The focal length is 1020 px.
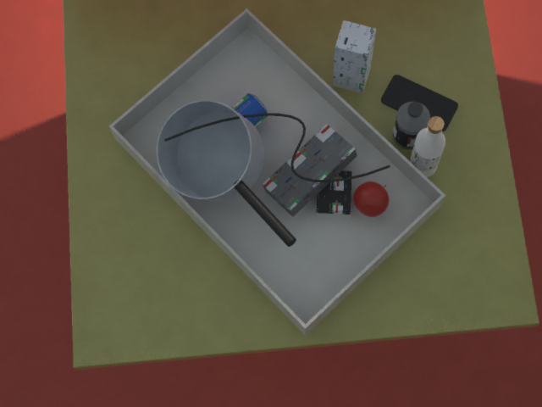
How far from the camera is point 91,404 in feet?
8.989

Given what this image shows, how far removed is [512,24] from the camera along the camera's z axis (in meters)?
3.047

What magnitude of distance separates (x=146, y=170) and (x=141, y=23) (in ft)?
1.176

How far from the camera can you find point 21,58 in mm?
3065

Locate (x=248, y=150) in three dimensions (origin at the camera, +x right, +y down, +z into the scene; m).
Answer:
(-0.047, -0.111, 2.128)

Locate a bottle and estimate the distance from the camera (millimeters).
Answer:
[410, 124], 2094 millimeters

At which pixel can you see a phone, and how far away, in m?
(416, 91), 2.231 m

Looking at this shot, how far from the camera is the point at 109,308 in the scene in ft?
6.934

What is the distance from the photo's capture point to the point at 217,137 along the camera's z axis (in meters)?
2.146

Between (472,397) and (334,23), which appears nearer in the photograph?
(334,23)

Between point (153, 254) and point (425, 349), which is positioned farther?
point (425, 349)

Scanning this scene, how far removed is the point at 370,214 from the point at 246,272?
0.934 ft

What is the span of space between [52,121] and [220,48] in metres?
0.904

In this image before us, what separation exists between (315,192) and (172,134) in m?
0.322

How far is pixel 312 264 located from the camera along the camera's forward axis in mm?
2125

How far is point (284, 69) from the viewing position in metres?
2.264

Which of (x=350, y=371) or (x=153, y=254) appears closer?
(x=153, y=254)

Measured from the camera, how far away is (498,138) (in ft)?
7.220

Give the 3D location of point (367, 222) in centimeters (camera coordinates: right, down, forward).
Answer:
(20.3, 4.0, 214.9)
